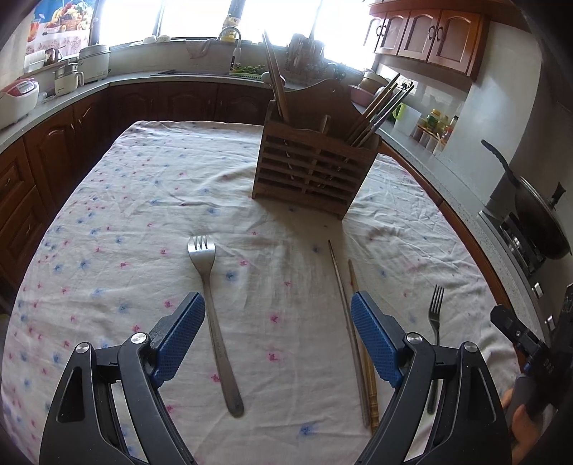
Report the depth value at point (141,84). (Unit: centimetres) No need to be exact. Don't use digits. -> eighty-seven centimetres
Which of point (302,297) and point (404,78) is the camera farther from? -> point (404,78)
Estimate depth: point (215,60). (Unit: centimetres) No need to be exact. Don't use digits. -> one hundred twenty-three centimetres
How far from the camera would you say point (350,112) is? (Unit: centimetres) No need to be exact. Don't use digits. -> twenty-seven centimetres
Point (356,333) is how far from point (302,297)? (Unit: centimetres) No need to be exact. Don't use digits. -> seven centimetres
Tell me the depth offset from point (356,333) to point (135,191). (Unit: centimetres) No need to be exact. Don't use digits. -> seven centimetres
